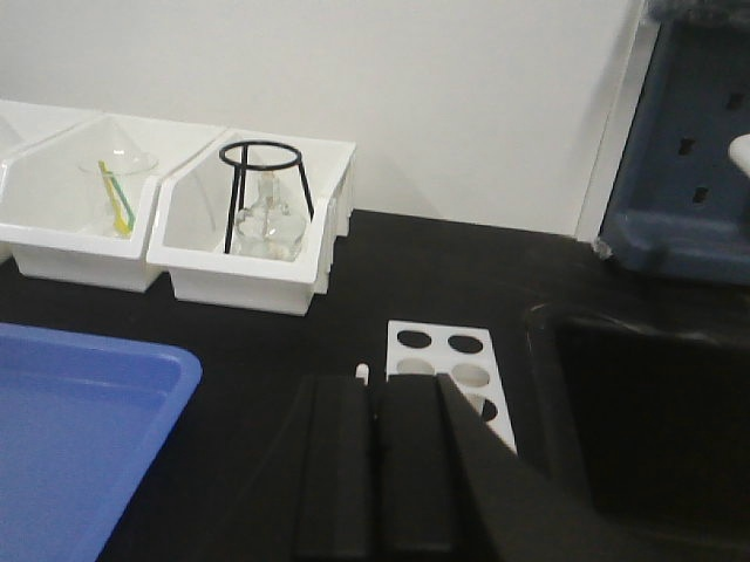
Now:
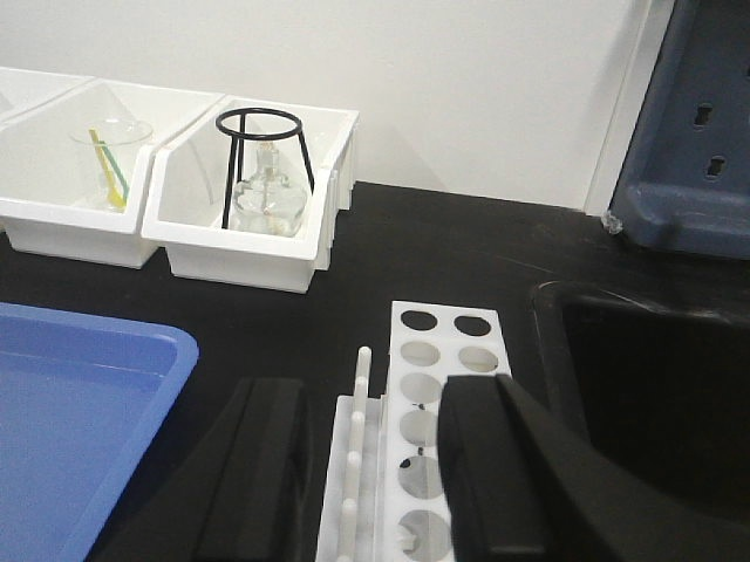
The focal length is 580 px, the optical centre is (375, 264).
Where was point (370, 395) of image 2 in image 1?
hidden
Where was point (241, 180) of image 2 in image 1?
[243, 208]
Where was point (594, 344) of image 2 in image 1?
[585, 365]
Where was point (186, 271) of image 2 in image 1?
[189, 294]
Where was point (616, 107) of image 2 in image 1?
[603, 138]
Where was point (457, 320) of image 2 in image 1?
[451, 339]
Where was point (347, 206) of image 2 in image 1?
[345, 233]
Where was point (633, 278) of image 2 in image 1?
[622, 301]
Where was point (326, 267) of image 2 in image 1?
[324, 291]
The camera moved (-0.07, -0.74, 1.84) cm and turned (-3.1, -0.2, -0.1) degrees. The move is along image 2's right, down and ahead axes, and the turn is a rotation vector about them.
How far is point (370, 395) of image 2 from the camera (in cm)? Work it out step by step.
In image 1: hidden, so can't triangulate
Estimated depth ≈ 43.4 cm
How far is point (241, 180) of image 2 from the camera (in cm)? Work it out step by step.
In image 1: (243, 208)
Lens distortion: small
With the camera's turn undone = (243, 208) rotated by (3.1, 0.2, 0.1) degrees = (244, 176)
Parallax in y = 176 − 180 = -4 px, too small to triangulate
Estimated depth ≈ 56.8 cm
